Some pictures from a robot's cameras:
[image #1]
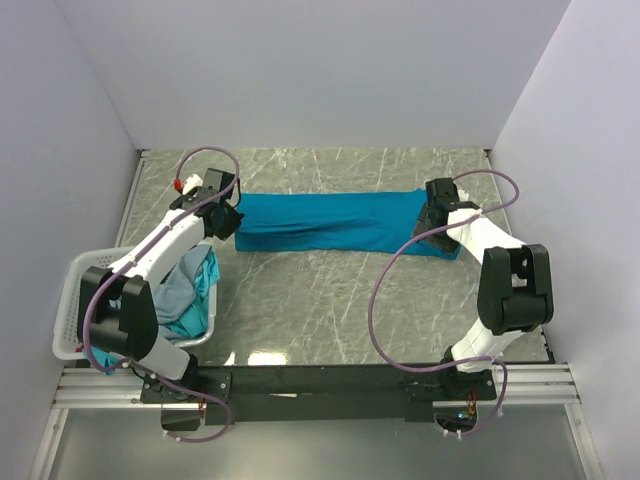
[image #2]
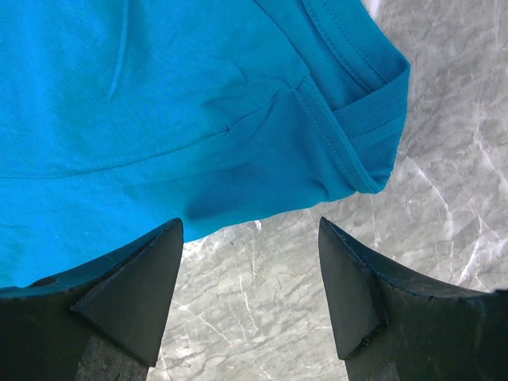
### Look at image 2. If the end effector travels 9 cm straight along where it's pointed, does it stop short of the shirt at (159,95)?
No.

